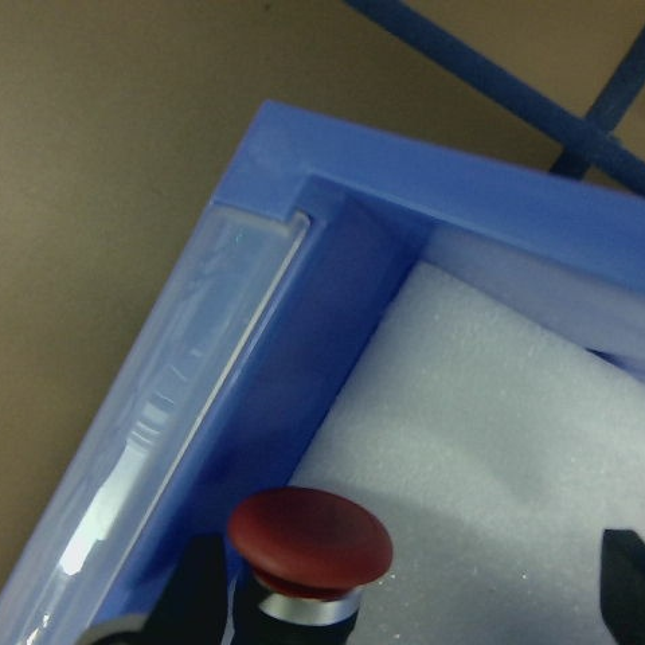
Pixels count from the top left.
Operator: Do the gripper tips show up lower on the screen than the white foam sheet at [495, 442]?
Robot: Yes.
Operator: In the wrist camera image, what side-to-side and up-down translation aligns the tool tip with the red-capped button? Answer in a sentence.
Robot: For the TCP to aim directly at the red-capped button, the required in-plane correction is 23 mm left and 14 mm up.
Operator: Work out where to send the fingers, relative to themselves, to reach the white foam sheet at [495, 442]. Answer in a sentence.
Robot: Seen from the gripper's frame, the fingertips reach the white foam sheet by moving 25 mm right, 24 mm up and 13 mm forward.
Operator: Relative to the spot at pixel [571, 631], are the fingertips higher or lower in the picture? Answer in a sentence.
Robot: The fingertips are higher in the picture.
